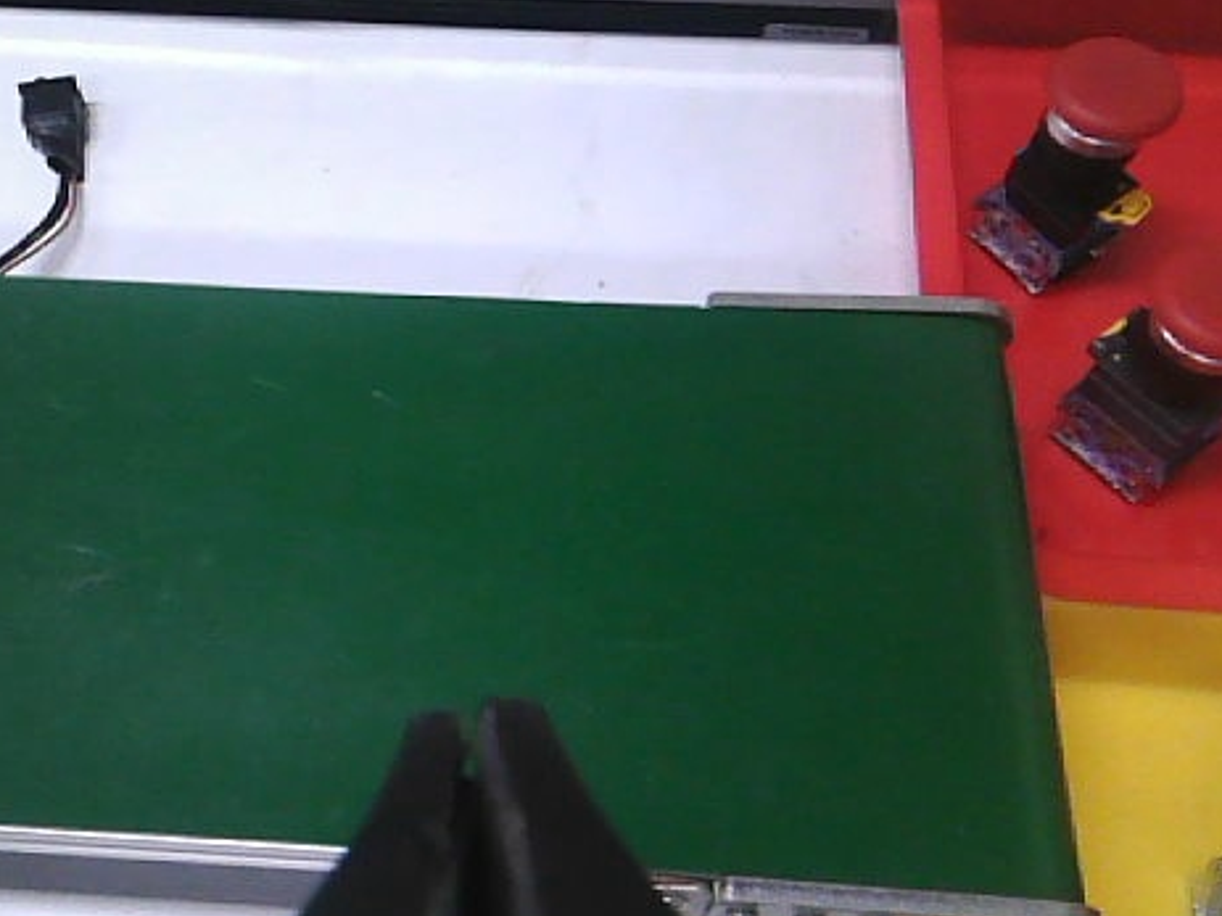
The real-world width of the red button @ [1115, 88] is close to 35 mm.
